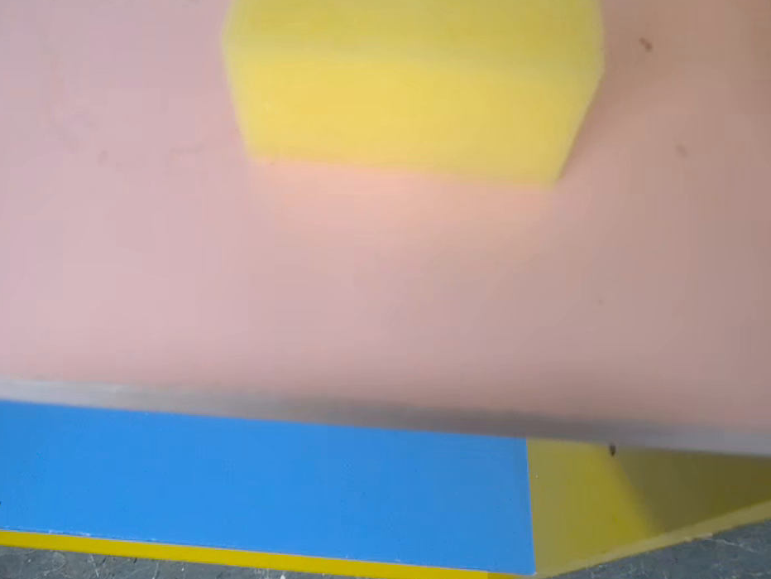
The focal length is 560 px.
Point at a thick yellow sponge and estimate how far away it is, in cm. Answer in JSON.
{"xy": [416, 11], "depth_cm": 10.5}
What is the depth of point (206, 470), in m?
0.361
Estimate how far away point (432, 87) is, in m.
0.106
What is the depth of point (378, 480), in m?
0.357
